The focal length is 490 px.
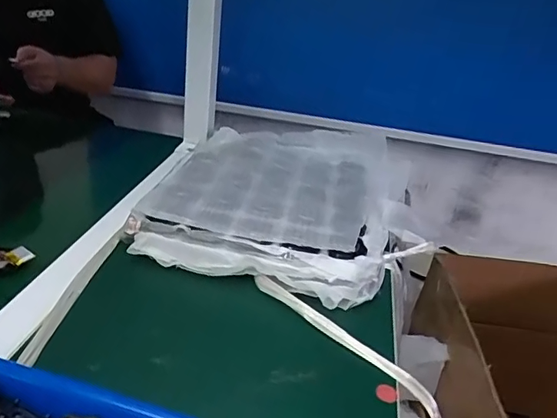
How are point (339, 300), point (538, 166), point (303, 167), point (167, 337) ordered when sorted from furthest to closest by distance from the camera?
1. point (538, 166)
2. point (303, 167)
3. point (339, 300)
4. point (167, 337)

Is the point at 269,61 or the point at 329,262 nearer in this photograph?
the point at 329,262

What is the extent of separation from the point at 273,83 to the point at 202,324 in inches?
24.04

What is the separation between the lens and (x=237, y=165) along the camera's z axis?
23.71 inches

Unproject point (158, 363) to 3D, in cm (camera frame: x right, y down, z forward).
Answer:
(-9.4, 12.2, 38.4)

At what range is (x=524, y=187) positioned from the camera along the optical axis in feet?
3.307

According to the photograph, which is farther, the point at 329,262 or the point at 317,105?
the point at 317,105

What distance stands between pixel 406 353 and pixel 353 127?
0.450m

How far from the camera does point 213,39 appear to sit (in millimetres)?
735

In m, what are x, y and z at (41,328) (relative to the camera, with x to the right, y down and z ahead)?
(-0.190, 0.096, 0.391)

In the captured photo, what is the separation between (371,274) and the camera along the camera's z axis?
0.462 metres

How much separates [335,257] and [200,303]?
5.26 inches

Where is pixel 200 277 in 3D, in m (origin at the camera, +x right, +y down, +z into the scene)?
(-0.076, 0.067, 0.474)

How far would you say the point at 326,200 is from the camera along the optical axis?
564mm

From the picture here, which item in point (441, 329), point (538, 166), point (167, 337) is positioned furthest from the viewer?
point (538, 166)

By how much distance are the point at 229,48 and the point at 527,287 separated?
2.399 feet

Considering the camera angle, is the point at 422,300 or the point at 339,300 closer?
the point at 339,300

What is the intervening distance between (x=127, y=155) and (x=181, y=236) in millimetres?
815

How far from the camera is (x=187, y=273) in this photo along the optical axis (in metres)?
0.475

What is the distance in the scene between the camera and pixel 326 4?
59.4 centimetres

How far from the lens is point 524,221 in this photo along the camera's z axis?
1.077 m

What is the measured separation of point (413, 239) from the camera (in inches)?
21.09

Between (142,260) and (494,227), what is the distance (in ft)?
2.881
